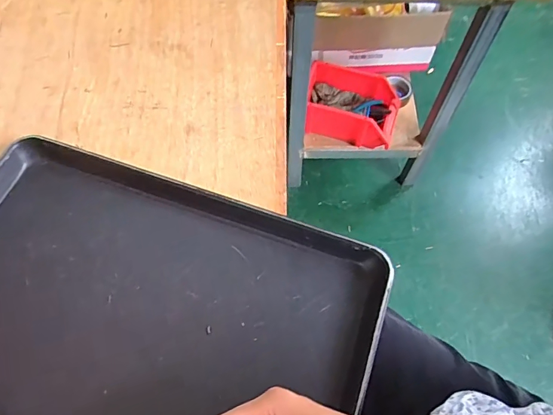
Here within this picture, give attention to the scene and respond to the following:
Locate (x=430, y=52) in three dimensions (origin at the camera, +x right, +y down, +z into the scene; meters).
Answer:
(0.421, -0.424, 1.181)

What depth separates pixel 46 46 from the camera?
546 mm

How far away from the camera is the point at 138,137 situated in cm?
47.7

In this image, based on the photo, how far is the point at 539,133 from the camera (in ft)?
4.816

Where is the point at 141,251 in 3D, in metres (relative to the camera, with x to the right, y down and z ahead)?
(-0.128, 0.042, 0.408)

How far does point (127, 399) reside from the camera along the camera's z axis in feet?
1.132

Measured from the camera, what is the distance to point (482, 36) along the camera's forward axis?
82.5cm

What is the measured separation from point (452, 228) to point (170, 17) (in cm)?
103.0

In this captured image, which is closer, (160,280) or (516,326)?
(160,280)

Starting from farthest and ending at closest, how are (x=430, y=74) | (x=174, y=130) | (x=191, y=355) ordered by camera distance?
(x=430, y=74) → (x=174, y=130) → (x=191, y=355)

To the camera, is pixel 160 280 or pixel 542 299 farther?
pixel 542 299

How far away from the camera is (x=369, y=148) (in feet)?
3.700

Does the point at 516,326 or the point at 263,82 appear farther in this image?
the point at 516,326

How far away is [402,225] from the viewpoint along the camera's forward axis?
49.65 inches

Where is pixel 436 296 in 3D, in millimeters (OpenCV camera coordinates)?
(437, 244, 1174)

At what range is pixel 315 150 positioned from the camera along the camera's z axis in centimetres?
116.3

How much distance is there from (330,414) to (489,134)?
1.272 meters

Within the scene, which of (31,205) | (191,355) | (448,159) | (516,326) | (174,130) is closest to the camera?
(191,355)

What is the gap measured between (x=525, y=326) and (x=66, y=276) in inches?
46.39

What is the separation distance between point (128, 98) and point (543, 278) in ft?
4.022

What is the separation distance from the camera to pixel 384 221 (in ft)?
4.100

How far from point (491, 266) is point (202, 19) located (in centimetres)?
105.8

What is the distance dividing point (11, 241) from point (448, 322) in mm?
1045
